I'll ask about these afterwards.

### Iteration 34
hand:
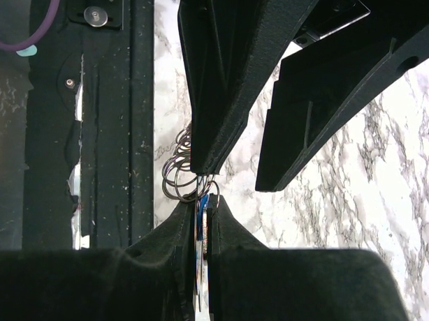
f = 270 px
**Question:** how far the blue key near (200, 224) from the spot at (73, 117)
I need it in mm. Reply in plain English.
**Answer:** It's about 310 mm.


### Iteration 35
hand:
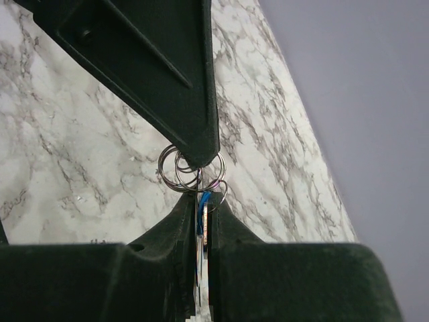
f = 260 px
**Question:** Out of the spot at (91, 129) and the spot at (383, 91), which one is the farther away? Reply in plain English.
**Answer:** The more distant is the spot at (383, 91).

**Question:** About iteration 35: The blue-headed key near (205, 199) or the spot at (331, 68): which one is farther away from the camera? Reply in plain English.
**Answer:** I think the spot at (331, 68).


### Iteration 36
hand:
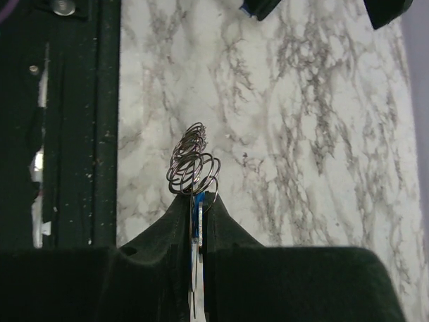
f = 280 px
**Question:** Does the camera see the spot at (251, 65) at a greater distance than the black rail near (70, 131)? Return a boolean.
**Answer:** true

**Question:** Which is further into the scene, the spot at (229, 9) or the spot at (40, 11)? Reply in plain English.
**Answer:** the spot at (229, 9)

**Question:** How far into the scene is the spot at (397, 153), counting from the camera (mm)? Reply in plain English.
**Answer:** 652 mm or so.


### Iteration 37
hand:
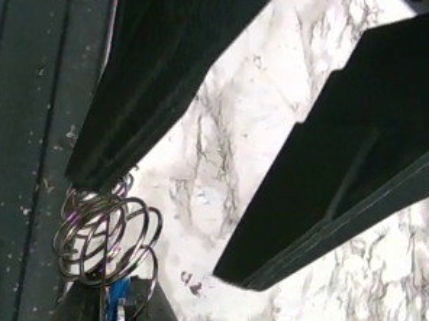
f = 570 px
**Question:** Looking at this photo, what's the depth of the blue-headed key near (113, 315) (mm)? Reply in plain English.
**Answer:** Around 116 mm.


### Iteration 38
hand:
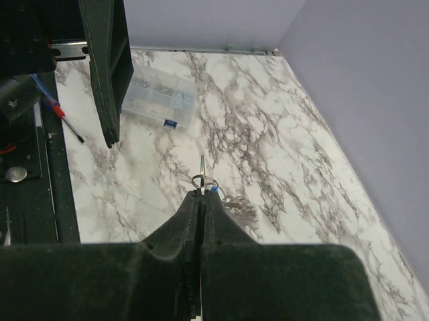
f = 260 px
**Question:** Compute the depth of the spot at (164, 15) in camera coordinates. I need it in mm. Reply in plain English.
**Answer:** Approximately 694 mm.

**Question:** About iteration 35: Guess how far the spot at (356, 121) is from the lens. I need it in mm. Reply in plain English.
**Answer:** About 669 mm.

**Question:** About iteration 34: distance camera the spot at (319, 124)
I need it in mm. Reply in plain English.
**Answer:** 119 mm or so.

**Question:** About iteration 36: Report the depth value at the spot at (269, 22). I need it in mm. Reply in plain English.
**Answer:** 535 mm or so.

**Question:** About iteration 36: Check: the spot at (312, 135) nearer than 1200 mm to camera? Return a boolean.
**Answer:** true

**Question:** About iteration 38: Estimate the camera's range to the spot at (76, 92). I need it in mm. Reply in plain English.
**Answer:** 563 mm.

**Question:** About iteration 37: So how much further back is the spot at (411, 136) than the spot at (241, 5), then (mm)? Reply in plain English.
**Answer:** By about 25 mm.

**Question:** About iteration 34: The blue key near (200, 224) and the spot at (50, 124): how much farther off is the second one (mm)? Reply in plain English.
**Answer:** By about 230 mm.

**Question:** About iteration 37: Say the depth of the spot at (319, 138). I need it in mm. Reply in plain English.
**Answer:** That's 138 mm.

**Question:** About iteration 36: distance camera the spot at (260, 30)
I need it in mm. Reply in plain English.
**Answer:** Roughly 523 mm.

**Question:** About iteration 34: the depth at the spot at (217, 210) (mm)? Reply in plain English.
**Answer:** It's about 114 mm away.

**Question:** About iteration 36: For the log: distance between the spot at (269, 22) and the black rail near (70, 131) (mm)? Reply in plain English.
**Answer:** It comes to 414 mm.

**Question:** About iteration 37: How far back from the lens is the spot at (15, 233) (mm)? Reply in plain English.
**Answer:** 373 mm or so.

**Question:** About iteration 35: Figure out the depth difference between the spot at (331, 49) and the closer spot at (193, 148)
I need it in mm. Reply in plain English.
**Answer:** Roughly 546 mm farther from the camera.

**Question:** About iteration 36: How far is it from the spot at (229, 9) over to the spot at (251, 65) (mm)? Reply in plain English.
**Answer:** Best guess: 109 mm.

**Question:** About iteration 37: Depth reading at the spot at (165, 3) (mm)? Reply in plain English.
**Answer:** 103 mm from the camera.

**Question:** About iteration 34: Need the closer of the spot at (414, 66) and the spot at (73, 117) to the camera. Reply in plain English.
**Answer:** The spot at (414, 66) is the nearer one.

